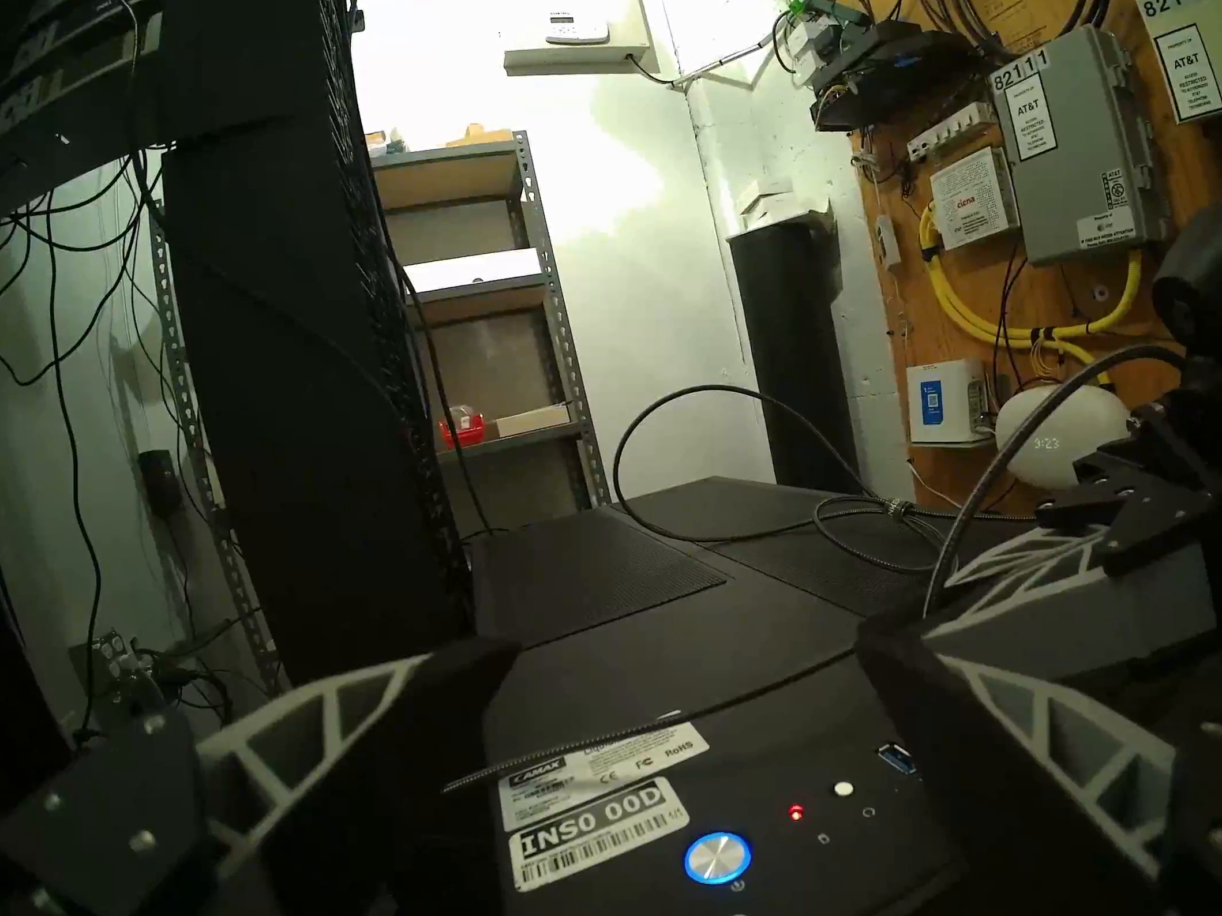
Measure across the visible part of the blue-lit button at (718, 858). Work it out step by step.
Physical span ≈ 1.8 cm
Endpoints: (684, 858), (752, 858)
Span in pixels = 752 - 684 = 68 px
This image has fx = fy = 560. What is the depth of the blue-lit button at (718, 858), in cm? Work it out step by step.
Depth = focal length · physical span / span in pixels = 560 · 1.8 / 68 = 14.8 cm
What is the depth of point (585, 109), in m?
1.659
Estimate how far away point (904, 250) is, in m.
1.383
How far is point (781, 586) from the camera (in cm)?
32.1
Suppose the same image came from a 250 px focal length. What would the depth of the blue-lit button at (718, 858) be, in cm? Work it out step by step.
Depth = focal length · physical span / span in pixels = 250 · 1.8 / 68 = 6.6 cm
